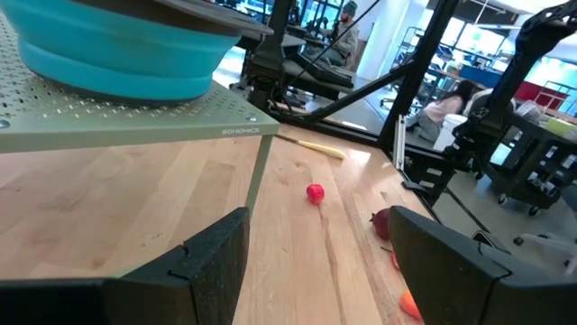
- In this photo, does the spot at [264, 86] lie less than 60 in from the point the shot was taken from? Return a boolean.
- True
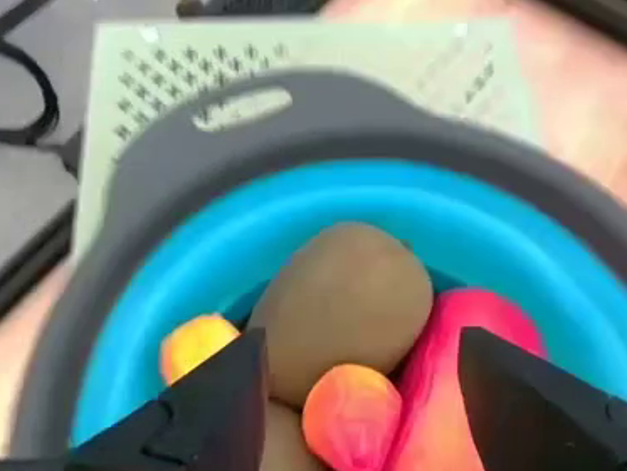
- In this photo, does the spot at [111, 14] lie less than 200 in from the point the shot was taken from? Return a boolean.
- True
